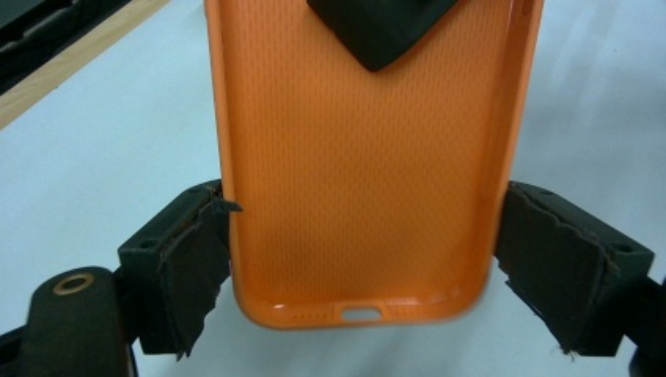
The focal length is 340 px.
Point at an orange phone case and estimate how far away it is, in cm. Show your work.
Location: (366, 154)
Endpoints: (222, 164), (509, 164)
Size in the image = 509 − 222 = 287 px
Real size ≈ 7.3 cm
Distance from the camera = focal length × real size / size in the image = 340 × 7.3 / 287 = 8.6 cm
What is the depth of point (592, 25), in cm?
26.6
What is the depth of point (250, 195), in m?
0.09
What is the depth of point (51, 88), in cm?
36.4
